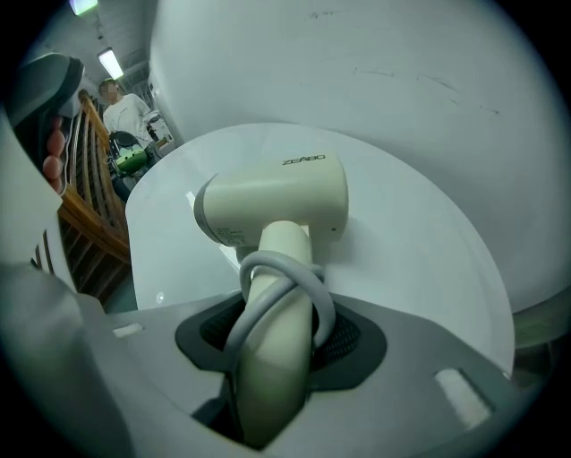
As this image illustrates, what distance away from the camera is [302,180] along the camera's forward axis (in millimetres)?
96

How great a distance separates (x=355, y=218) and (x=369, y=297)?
9.0 cm

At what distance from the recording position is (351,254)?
0.434ft

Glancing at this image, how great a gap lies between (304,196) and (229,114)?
797 millimetres

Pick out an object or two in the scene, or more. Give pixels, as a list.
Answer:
- person (124, 110)
- tabletop (420, 259)

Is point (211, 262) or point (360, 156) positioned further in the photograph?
point (360, 156)

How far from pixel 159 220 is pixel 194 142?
0.45 meters

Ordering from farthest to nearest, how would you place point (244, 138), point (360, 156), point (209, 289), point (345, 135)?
point (244, 138)
point (345, 135)
point (360, 156)
point (209, 289)

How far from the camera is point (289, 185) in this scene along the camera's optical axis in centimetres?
9.7

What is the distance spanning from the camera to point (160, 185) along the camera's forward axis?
0.923 feet

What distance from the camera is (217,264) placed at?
14.3 centimetres

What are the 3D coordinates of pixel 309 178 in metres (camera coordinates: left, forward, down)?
(-0.018, 0.096, -0.037)

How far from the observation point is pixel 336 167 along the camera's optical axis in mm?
96

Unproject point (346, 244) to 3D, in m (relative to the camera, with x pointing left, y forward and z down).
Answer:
(-0.067, 0.139, 0.017)

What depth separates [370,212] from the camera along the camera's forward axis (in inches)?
6.15

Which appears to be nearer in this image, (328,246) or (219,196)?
(219,196)

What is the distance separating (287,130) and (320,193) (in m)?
0.35

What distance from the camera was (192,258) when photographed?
0.15 metres
